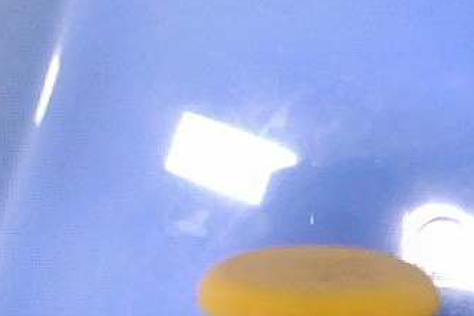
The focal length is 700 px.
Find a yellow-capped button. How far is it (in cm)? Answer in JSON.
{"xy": [312, 306], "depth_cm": 11.1}
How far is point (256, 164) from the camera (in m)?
0.183
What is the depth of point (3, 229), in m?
0.187
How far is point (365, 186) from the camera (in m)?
0.182
